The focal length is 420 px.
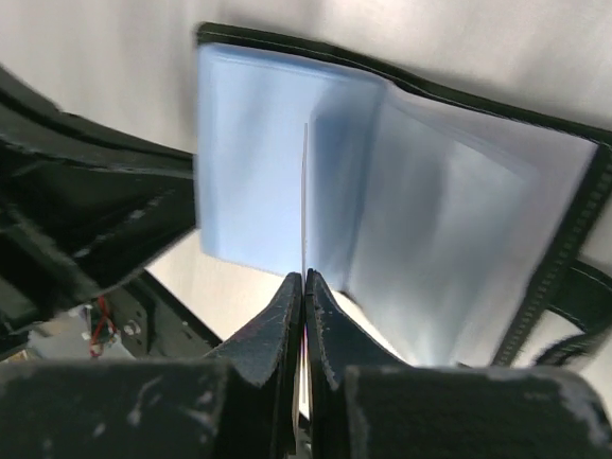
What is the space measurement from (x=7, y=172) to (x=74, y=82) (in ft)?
0.525

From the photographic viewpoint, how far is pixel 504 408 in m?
0.032

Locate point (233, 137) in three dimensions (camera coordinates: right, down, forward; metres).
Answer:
(-0.028, -0.036, 0.162)

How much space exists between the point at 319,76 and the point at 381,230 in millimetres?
62

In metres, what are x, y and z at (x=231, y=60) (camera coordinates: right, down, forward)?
(-0.027, -0.061, 0.149)

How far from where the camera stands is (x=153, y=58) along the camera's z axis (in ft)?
0.709

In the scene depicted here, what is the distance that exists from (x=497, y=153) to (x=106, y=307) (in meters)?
0.360

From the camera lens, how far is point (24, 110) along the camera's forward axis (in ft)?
0.493

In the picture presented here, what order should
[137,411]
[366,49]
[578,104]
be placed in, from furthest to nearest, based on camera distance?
1. [366,49]
2. [578,104]
3. [137,411]

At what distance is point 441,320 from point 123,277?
5.33 inches

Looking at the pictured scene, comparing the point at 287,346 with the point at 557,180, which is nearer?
the point at 287,346

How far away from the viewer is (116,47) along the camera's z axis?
23.2cm

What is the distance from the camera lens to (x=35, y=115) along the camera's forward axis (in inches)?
6.06

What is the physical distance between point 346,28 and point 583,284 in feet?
0.376

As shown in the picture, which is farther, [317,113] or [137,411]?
[317,113]

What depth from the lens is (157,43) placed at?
8.23 inches

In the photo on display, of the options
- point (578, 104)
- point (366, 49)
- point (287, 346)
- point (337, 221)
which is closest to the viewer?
point (287, 346)

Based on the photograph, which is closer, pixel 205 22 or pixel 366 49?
pixel 366 49

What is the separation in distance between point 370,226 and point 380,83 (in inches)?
2.16

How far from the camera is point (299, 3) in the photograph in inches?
5.95

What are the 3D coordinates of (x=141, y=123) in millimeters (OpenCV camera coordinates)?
(-98, -63, 247)

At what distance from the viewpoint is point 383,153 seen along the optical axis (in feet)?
0.488

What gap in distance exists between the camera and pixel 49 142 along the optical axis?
0.148 m
